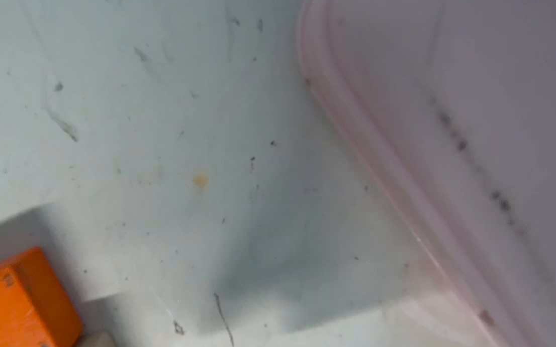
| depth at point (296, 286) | 10 cm |
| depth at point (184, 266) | 10 cm |
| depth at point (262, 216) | 10 cm |
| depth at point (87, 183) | 9 cm |
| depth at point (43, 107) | 9 cm |
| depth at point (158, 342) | 10 cm |
